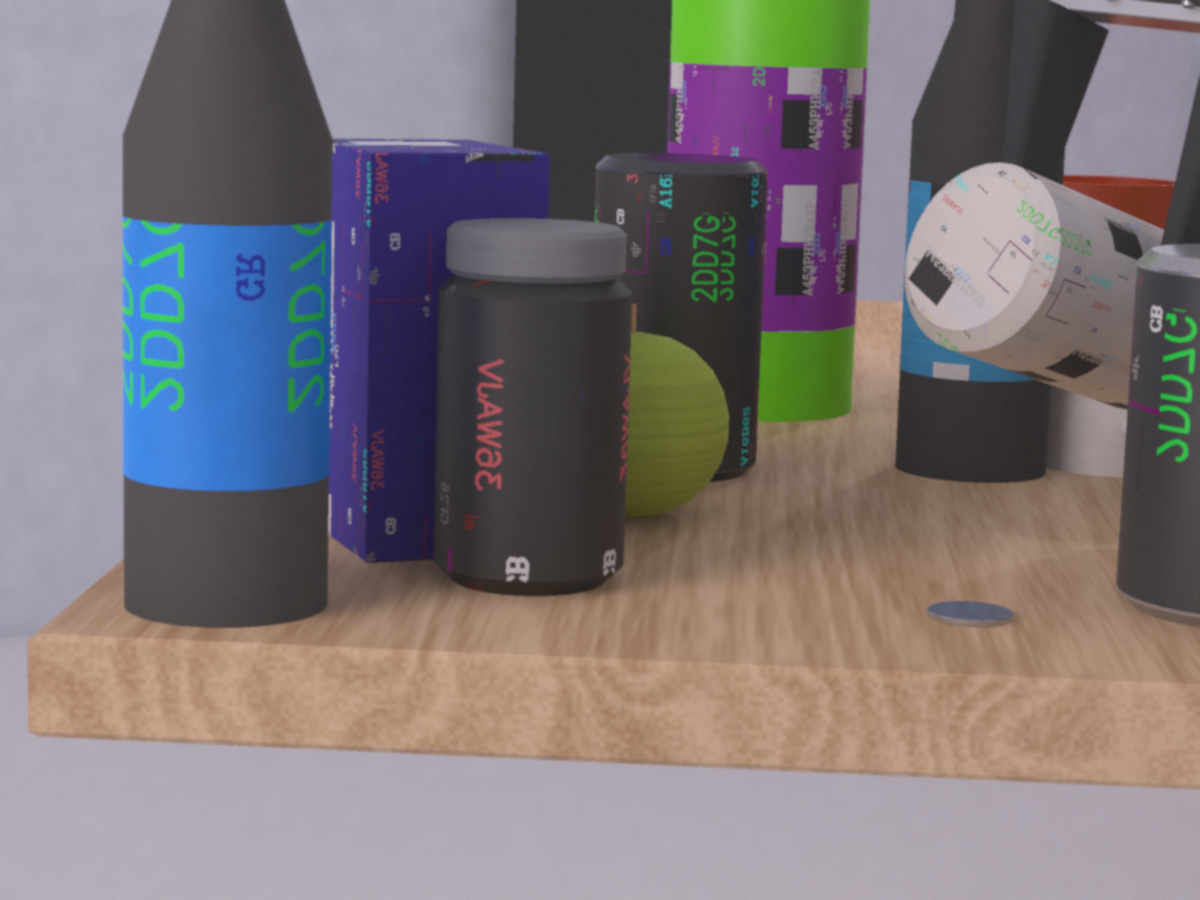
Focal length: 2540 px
I'd like to know the distance between the coin at <970, 614> and the jar at <532, 406>. Report lengths in centimetres. A rough figure will do. -> ~15 centimetres
Is the coin at <970, 614> further back in the scene than the spot at <765, 13>? (Y/N) -> N
In terms of distance from the camera, does the spot at <727, 153> exceed the spot at <312, 338>? (Y/N) -> Y
I'm checking: the jar at <532, 406> further than 100 centimetres from the camera? (Y/N) -> N
Guess how far the spot at <44, 51> is from the lens. Report lengths in centimetres. A rough figure will do. -> ~343 centimetres
With the spot at <201, 355> as zero, what's the depth of the spot at <111, 447> in centimetres? A rough figure will do. -> ~287 centimetres
Q: distance between the spot at <727, 153> and the spot at <111, 447> in centimetres? A rough figure will do. -> ~259 centimetres
Judging from the image, how far is the spot at <201, 355> from the spot at <312, 338> in centimetres? A rough figure will do. -> ~3 centimetres
